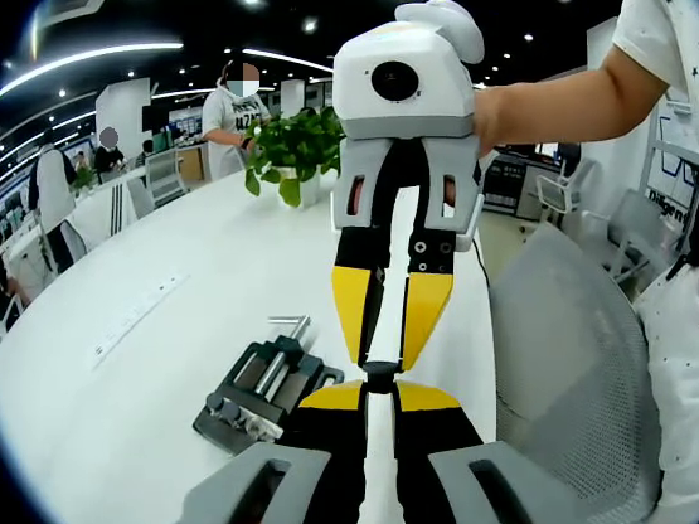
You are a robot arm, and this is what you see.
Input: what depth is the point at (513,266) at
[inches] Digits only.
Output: 15.3
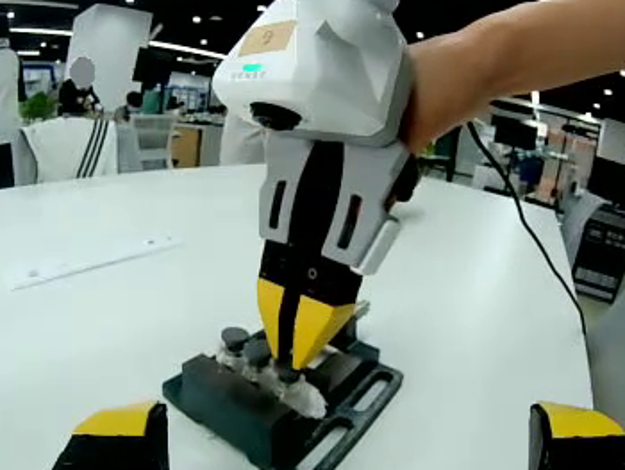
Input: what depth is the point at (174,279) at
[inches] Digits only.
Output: 17.5
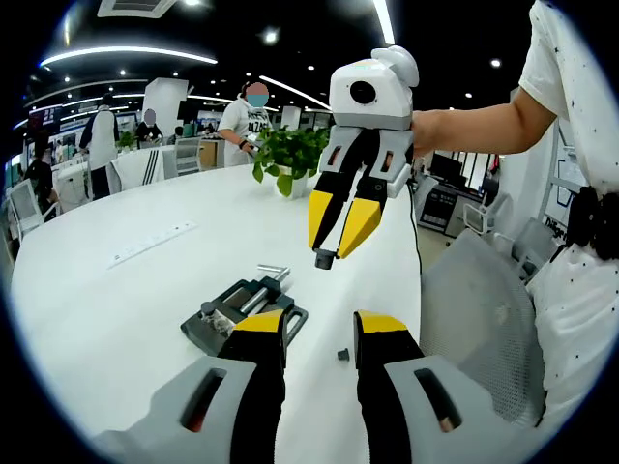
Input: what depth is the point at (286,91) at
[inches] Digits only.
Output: 208.5
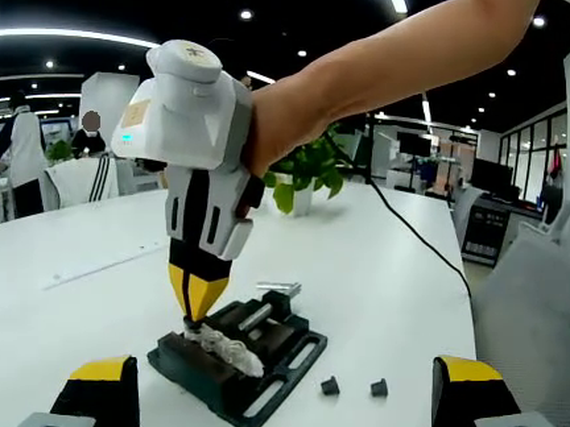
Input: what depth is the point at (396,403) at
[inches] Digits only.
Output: 7.9
